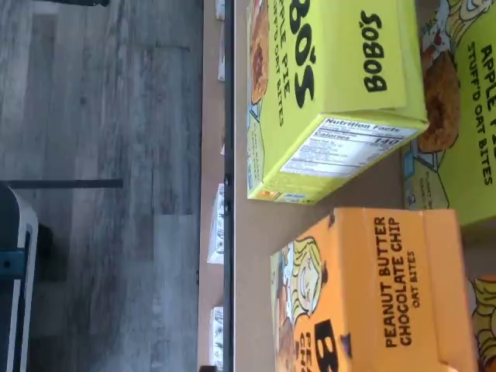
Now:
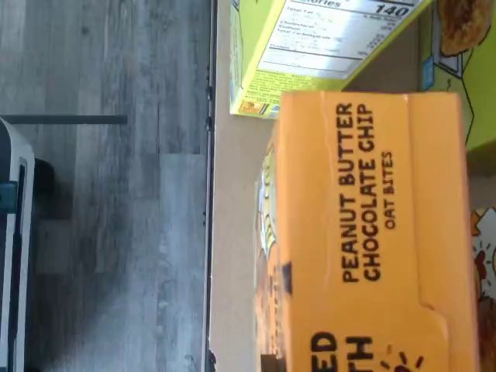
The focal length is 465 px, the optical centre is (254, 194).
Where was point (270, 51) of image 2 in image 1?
[291, 161]
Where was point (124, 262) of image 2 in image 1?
[117, 323]
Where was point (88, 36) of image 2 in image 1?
[86, 105]
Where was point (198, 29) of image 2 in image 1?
[189, 99]
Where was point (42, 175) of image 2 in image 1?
[43, 239]
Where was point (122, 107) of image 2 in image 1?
[118, 171]
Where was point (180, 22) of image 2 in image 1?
[173, 92]
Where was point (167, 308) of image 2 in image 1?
[159, 368]
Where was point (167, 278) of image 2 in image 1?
[160, 338]
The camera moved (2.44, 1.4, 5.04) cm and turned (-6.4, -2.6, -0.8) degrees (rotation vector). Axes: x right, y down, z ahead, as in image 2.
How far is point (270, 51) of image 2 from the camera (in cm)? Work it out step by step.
In image 1: (291, 161)
Lens distortion: small
With the camera's turn undone = (291, 161) rotated by (6.4, 2.6, 0.8) degrees = (314, 109)
Shift in y = 109 - 51 = 58 px
Pixels from centre = 109 - 194 = -85 px
Depth = (focal length × move down - pixels from centre × move ahead) / shift = (465 × 1.4 - (-85) × 5.04) / 58 = (651 - (-428.4)) / 58 = 1079.4 / 58 = 18.6 cm
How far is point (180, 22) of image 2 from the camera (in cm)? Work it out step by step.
In image 1: (173, 92)
Lens distortion: small
With the camera's turn undone = (173, 92) rotated by (6.4, 2.6, 0.8) degrees = (194, 36)
Shift in x = 194 - 180 = 14 px
Pixels from centre = 194 - 254 = -60 px
Depth = (focal length × move right - pixels from centre × move ahead) / shift = (465 × 2.44 - (-60) × 5.04) / 14 = (1134.6 - (-302.4)) / 14 = 1437 / 14 = 102.6 cm
